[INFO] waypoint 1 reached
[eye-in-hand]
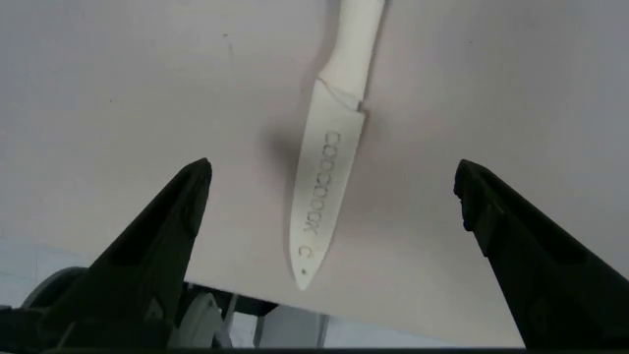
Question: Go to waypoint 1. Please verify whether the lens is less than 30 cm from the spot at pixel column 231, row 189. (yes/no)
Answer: yes

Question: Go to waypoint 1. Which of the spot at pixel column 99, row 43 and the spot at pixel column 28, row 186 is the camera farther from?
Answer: spot at pixel column 28, row 186

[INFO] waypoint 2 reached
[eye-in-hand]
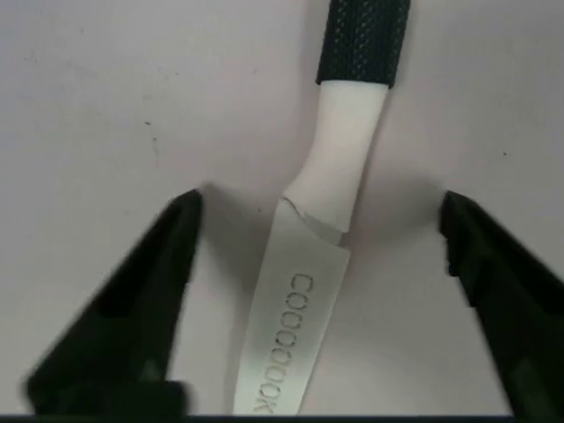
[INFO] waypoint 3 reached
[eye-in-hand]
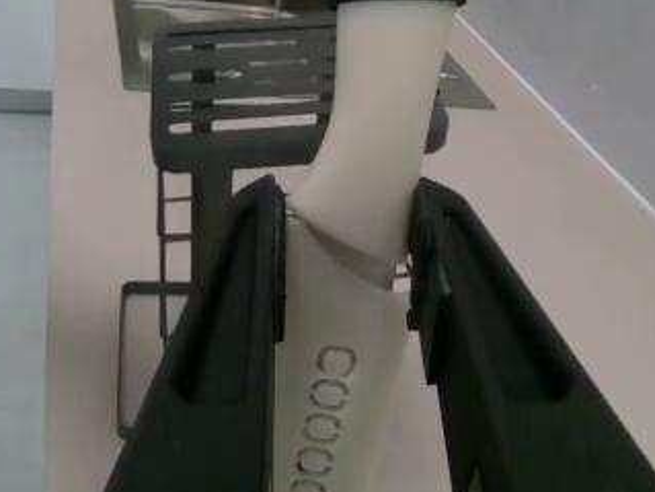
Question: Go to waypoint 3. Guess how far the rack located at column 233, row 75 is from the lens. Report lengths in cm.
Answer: 26.2

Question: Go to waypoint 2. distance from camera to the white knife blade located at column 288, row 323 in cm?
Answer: 12.5

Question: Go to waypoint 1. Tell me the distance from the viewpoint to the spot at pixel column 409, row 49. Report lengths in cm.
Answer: 13.9

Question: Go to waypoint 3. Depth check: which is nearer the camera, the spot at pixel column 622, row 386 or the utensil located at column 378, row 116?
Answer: utensil located at column 378, row 116

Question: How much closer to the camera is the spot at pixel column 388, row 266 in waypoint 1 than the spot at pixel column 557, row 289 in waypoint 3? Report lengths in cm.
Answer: 30.2

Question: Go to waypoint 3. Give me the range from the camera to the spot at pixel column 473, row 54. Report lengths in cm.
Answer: 71.4

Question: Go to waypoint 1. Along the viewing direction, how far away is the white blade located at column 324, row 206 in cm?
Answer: 15.8

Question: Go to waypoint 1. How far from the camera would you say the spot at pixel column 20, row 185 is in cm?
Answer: 16.8

